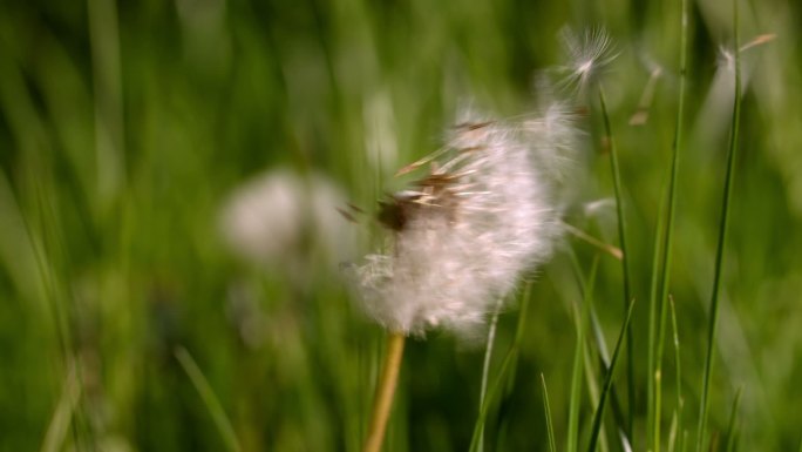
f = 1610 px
What is the distance between the camera and point (425, 256) in m? The distance between the lens and point (425, 256) is 0.237 meters.
What is the distance between the camera and the white dandelion puff located at (466, 227) in m? The distance between the lens and the white dandelion puff located at (466, 227) is 0.238 meters.
What is the distance between the camera and the thin grass stalk located at (623, 251) in m? The distance between the lens and the thin grass stalk located at (623, 251) is 0.251 meters.
What is the distance between the camera and point (475, 224) in m? The distance between the lens and point (475, 224) is 0.240 meters.
What is the distance between the camera and point (436, 290) in m? The distance between the lens and point (436, 290) is 0.241 meters.
What is the distance between the camera and point (543, 106) in m? The distance between the lens and point (543, 106) is 0.257 meters.
Measure the straight-line distance from the white dandelion puff located at (466, 227) to the thin grass stalk located at (623, 251). Give it in m. The distance separating the white dandelion puff located at (466, 227) and the thin grass stalk located at (623, 251) is roughly 0.029 meters.
how far is point (425, 256) from point (543, 106) in real life
Give it in m. Point (543, 106) and point (425, 256) are 0.037 meters apart.
